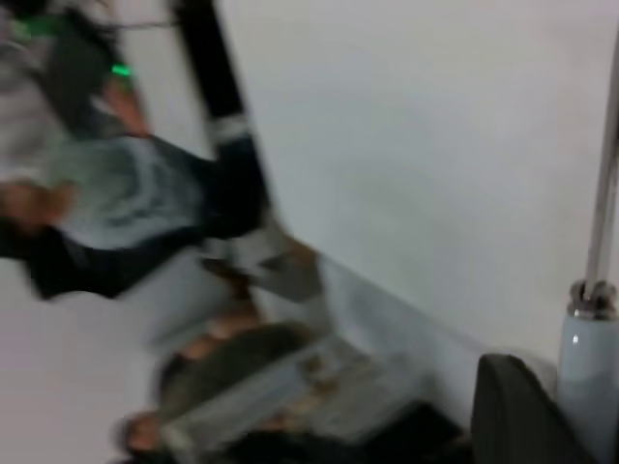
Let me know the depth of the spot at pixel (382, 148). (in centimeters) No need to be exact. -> ~57 centimetres
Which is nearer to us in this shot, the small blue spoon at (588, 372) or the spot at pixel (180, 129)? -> the small blue spoon at (588, 372)
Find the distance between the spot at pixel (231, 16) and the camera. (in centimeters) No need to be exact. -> ~73 centimetres
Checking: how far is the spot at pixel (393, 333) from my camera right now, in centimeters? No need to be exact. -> ~91 centimetres
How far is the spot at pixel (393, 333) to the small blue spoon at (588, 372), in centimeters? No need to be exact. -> ~82 centimetres
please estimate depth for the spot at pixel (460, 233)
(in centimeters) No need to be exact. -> ~52 centimetres
